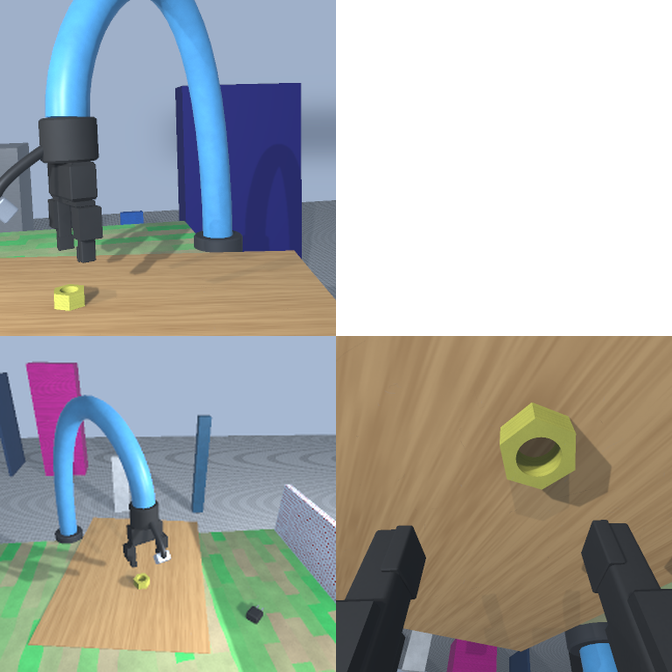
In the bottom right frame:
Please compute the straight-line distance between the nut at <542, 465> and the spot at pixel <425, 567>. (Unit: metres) Approximately 0.165m
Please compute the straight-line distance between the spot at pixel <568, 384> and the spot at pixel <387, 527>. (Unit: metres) Approximately 0.170m
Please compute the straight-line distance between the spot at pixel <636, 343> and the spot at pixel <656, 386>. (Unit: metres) Approximately 0.025m
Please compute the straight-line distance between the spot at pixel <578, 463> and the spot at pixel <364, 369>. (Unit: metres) Approximately 0.128m
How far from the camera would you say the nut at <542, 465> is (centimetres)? Approximately 14.4cm
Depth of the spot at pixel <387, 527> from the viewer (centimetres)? Approximately 20.0cm
